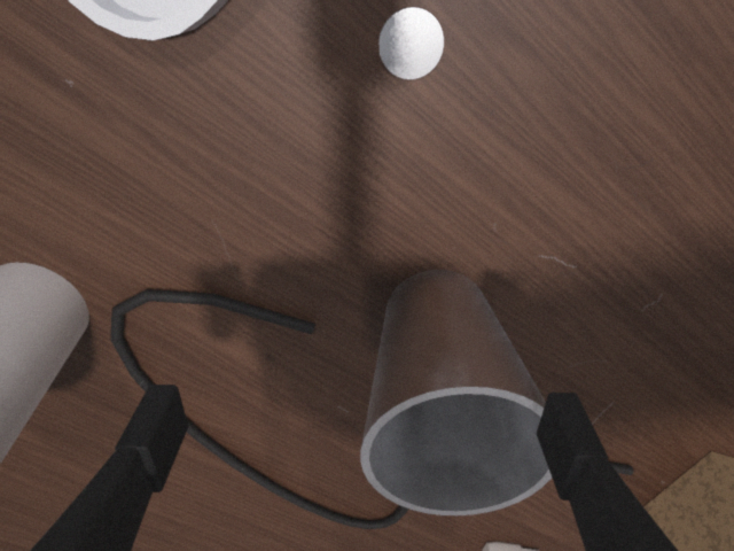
how about the cup at 451,432, is it farther than 380 mm from the camera
Answer:
no
how about the coin at 411,43, is it farther than 80 mm from the camera
Answer:
yes
how about the box at 699,506, is it farther than 200 mm from the camera
Answer:
yes
how about the surface at 447,335, is it farther than 300 mm from the camera
Answer:
no
how about the surface at 340,323, is it farther than 540 mm from the camera
Answer:
no
how about the surface at 415,476, is it farther than 300 mm from the camera
Answer:
no
How much distance lies between the coin at 411,43 and the cup at 451,432, point to point? In mm, please.
Answer:
154 mm
Is the surface at 301,111 farther from the camera than the surface at 602,370?
Answer:
no
